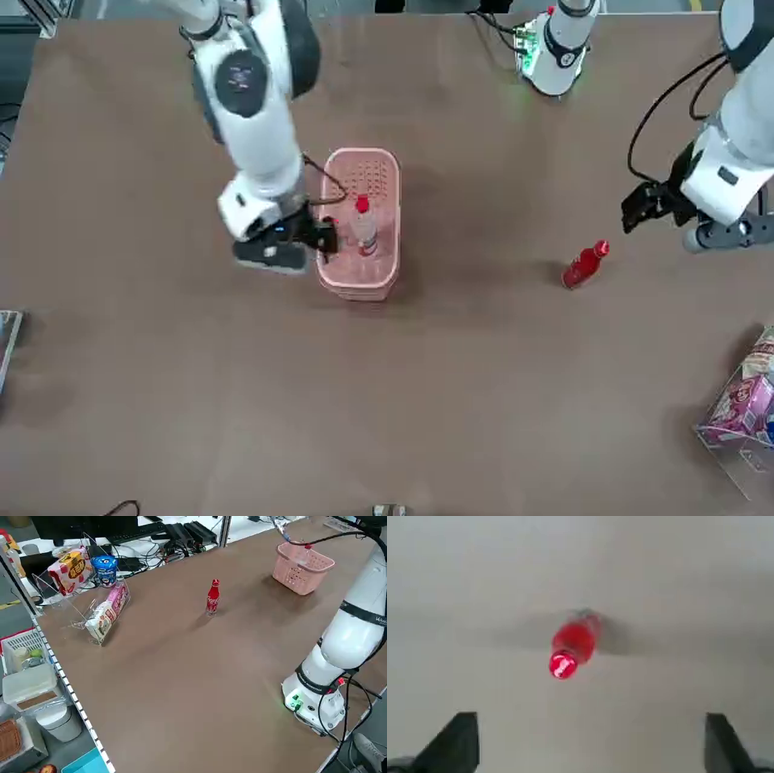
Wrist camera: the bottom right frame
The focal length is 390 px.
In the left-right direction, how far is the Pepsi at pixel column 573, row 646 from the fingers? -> 4.2 centimeters to the left.
